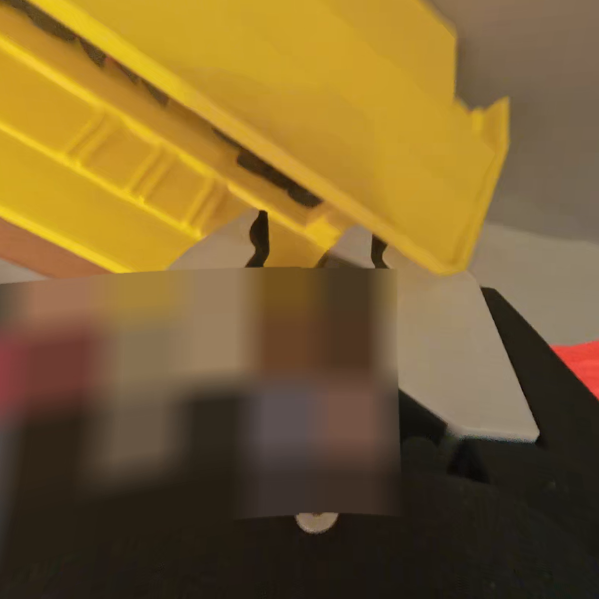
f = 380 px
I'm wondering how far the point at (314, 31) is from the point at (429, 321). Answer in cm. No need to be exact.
about 7 centimeters
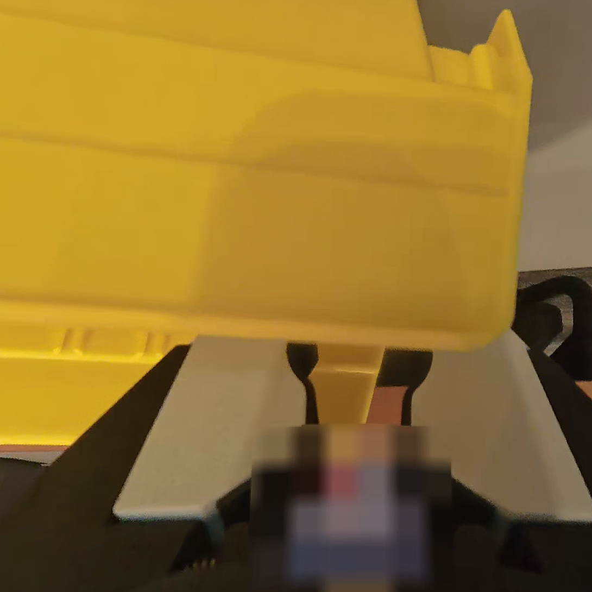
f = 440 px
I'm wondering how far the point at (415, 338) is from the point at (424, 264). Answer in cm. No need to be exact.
about 1 centimeter
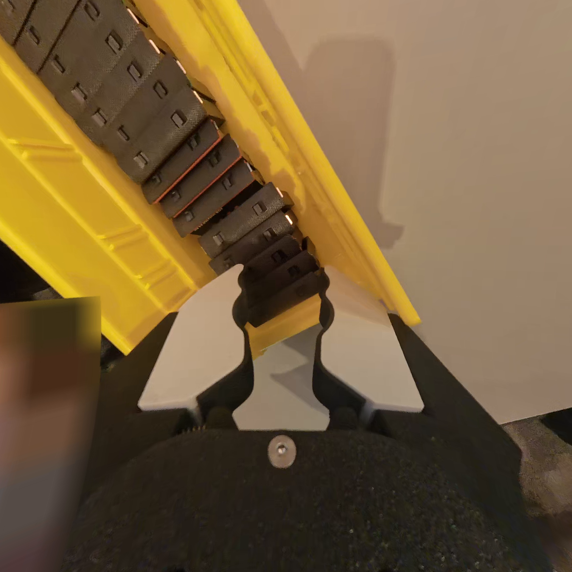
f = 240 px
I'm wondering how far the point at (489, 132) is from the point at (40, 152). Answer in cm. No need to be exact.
about 23 centimeters
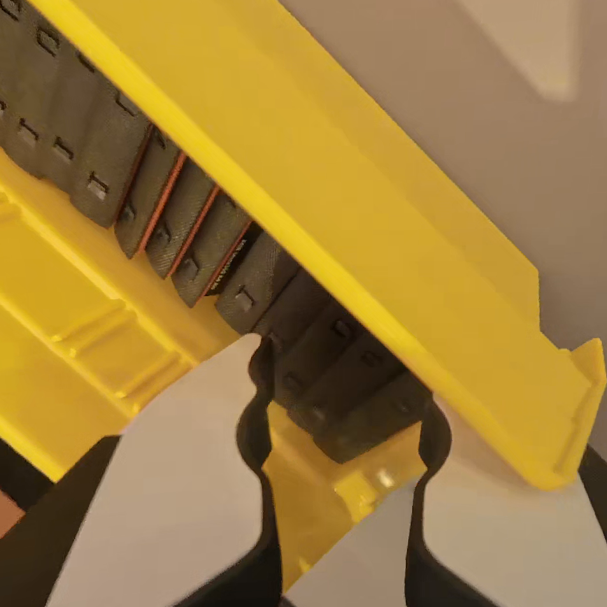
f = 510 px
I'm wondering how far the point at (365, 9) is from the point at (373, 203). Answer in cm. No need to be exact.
about 8 centimeters
